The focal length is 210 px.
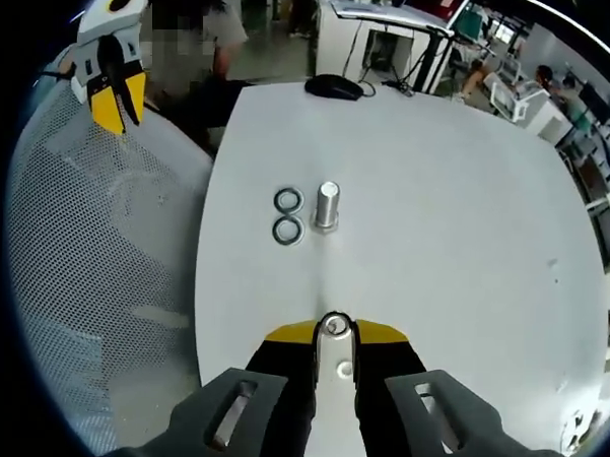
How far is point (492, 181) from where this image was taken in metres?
0.275

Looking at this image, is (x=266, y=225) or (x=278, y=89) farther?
(x=278, y=89)

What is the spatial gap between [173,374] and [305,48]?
11.408 feet

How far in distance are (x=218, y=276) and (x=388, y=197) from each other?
22.5 cm

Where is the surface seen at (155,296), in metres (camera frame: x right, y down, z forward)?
(-0.177, 0.078, 0.198)

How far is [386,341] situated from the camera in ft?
0.257

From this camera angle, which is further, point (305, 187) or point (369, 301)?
point (305, 187)

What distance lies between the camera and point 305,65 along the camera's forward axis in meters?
1.980

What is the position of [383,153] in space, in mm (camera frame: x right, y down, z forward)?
(114, -112, 290)

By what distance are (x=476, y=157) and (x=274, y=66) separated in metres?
2.550

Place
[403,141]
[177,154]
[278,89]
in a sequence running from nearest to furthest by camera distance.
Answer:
[177,154] → [403,141] → [278,89]

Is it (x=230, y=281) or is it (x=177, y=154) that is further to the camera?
(x=177, y=154)

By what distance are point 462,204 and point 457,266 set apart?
3.98 inches

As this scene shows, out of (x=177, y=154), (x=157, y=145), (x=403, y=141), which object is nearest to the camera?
(x=157, y=145)

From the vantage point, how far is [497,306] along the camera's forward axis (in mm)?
187

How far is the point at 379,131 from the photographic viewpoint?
1.025ft

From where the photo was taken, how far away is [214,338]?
0.629ft

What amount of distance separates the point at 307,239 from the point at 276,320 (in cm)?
9.4

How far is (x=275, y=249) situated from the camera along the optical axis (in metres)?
0.233

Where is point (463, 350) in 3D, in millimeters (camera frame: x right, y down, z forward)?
(182, 148, 171)

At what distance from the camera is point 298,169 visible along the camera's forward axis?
0.914 ft

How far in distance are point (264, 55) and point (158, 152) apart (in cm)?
303.0

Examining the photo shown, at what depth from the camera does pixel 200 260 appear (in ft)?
0.746
